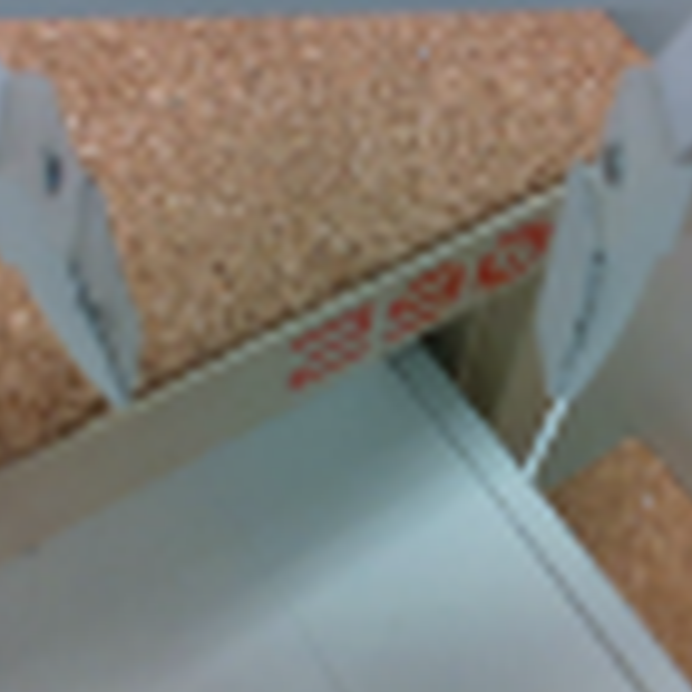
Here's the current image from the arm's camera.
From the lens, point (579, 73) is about 27 cm away.
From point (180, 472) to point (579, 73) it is 17 cm.
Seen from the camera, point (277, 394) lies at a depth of 25 cm.
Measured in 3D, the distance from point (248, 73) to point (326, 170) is 4 cm.
